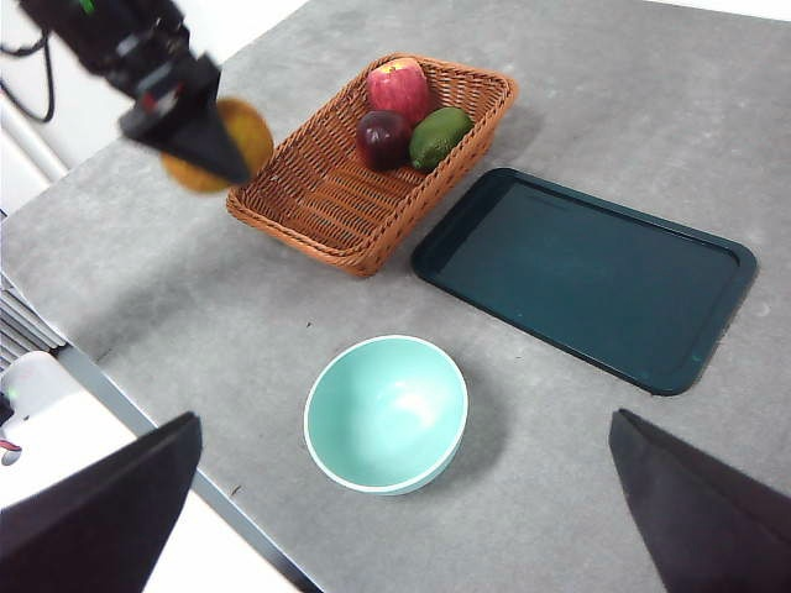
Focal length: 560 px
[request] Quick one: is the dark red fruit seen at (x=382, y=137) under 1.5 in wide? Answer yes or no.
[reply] no
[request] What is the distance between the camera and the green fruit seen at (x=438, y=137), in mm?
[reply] Roughly 559 mm.
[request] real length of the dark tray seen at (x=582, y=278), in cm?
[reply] I make the dark tray seen at (x=582, y=278) about 26.9 cm.
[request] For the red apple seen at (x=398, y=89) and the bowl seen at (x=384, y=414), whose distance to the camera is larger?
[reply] I'd go with the red apple.
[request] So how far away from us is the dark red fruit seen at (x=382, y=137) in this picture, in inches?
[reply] 22.5 in or so.
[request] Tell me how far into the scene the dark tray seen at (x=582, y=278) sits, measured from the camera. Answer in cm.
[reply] Approximately 48.9 cm.
